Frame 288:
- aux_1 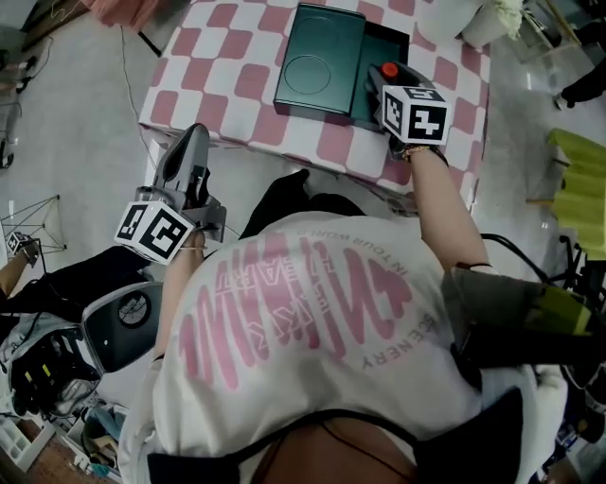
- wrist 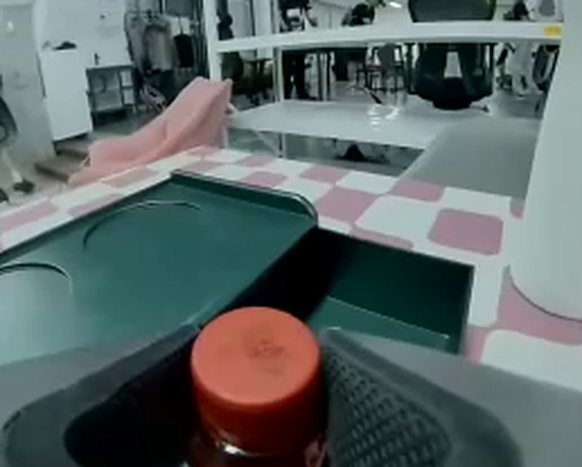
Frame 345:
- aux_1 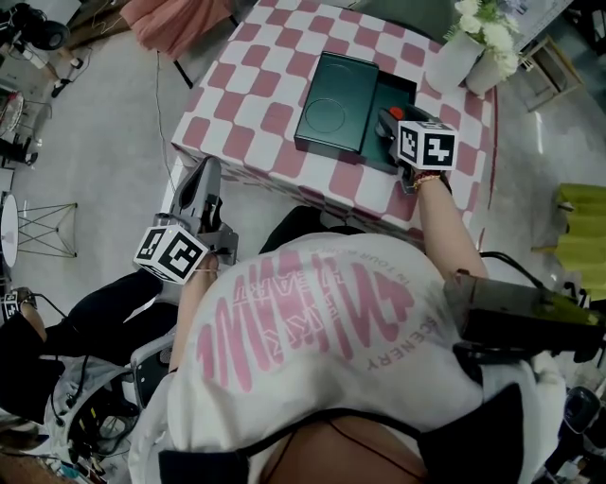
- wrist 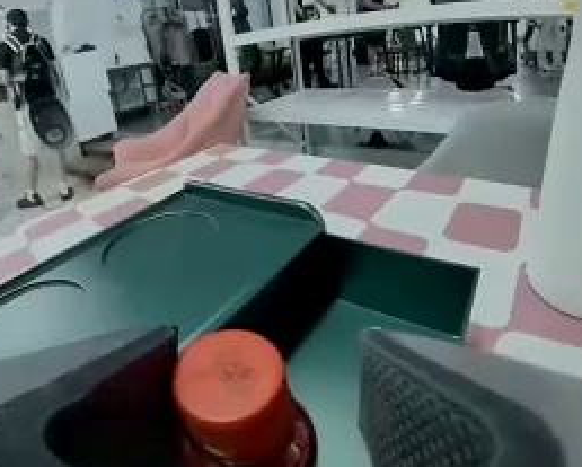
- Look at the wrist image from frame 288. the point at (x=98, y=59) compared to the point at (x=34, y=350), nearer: The point at (x=34, y=350).
